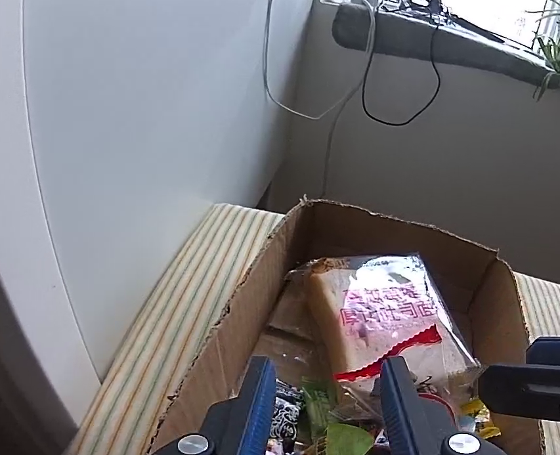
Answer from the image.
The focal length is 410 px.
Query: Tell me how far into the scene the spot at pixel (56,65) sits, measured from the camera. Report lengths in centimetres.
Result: 14.1 cm.
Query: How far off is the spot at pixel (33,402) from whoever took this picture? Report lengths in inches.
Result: 7.0 in.
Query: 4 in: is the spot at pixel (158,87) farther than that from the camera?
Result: Yes.
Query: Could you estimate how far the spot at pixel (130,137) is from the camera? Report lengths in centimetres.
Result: 22.4 cm.
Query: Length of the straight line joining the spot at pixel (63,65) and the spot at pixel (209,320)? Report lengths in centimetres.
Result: 19.9 cm.
